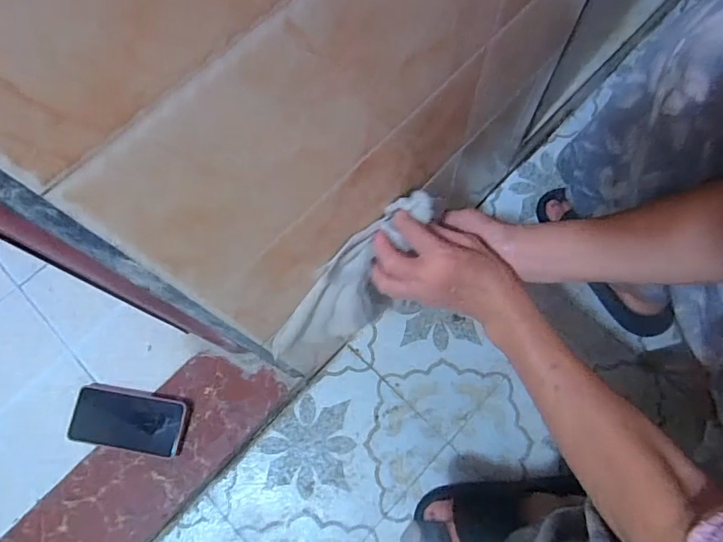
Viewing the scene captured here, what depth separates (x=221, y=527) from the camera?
0.645 m

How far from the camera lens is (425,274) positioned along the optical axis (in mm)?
415

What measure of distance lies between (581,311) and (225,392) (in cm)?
56.2

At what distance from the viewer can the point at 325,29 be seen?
21.3cm

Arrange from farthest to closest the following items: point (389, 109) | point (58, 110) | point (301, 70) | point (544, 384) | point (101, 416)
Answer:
1. point (101, 416)
2. point (544, 384)
3. point (389, 109)
4. point (301, 70)
5. point (58, 110)

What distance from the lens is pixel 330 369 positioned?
2.345 ft

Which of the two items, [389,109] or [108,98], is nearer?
[108,98]

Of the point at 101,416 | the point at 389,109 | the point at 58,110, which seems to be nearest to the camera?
the point at 58,110

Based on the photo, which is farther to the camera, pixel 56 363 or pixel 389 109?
pixel 56 363

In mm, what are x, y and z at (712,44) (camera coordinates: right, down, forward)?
(272, -176, 356)

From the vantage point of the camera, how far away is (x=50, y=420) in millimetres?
655

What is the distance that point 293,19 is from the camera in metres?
0.195

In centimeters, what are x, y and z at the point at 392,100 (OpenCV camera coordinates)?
(2.1, -11.4, 30.9)

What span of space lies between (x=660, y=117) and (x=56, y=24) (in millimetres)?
461

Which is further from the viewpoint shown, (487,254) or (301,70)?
(487,254)

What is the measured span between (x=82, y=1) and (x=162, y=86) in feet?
0.138

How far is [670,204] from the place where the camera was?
0.398 m

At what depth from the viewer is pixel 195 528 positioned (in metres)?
0.645

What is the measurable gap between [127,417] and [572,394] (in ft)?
1.926

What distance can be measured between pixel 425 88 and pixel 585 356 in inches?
21.78

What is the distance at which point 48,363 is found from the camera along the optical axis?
2.214ft

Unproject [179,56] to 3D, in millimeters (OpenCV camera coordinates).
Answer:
(-66, -78, 167)

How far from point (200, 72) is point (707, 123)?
0.413 m
